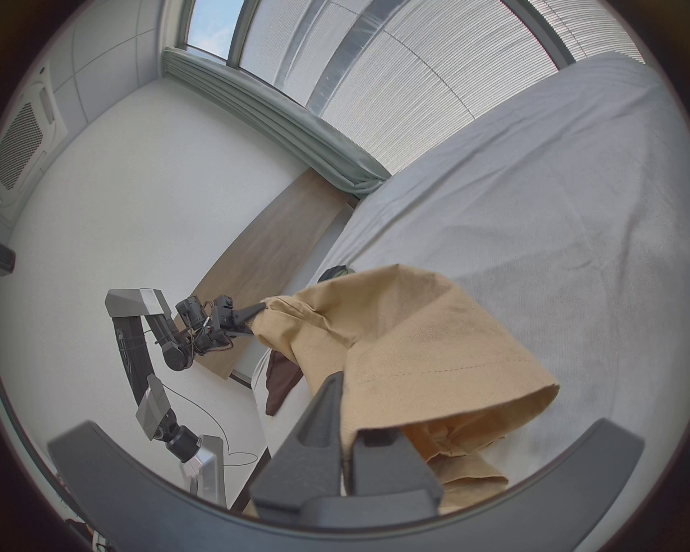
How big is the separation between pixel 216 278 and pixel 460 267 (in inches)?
40.85

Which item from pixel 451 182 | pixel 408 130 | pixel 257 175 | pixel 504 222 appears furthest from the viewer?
pixel 257 175

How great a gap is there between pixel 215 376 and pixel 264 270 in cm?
62.1

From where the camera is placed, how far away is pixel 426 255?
14.27 inches

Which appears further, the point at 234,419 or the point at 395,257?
the point at 234,419

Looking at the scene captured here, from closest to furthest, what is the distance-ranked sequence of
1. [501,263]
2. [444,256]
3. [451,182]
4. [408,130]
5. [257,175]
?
[501,263]
[444,256]
[451,182]
[408,130]
[257,175]

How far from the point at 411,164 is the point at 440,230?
87.1 cm

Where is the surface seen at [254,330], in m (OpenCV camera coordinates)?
(-0.170, 0.102, 0.322)

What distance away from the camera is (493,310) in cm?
18.8

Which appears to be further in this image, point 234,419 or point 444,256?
point 234,419

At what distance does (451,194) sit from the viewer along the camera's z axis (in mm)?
413

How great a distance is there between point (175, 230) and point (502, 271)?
133.5cm

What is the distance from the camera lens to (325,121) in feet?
3.348

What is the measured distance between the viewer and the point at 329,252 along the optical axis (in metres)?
1.119

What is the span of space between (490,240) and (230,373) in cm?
109.8

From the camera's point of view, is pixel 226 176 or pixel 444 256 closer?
pixel 444 256

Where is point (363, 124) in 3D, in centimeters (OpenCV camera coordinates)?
(12.2, -97.8, 98.6)

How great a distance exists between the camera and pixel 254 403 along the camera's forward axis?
0.794 m

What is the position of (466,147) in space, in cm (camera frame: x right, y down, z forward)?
(42.8, -45.4, 49.9)

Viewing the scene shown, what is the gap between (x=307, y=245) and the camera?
1148 millimetres

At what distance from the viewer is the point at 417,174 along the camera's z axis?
741mm

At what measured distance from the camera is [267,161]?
46.38 inches

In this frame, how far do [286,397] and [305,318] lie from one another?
311mm
